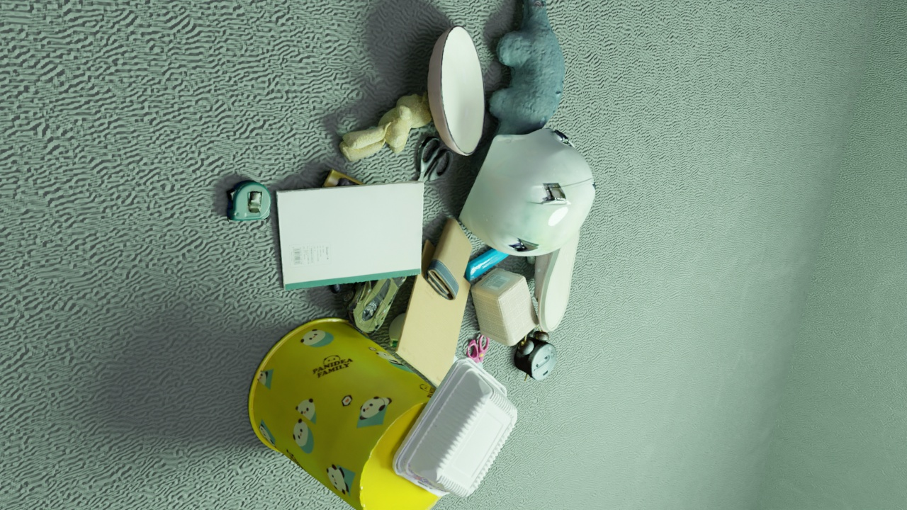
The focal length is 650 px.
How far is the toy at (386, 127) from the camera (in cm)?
95.5
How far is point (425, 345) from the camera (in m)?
1.11
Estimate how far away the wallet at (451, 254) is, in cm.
110.7
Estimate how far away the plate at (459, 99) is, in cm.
99.5
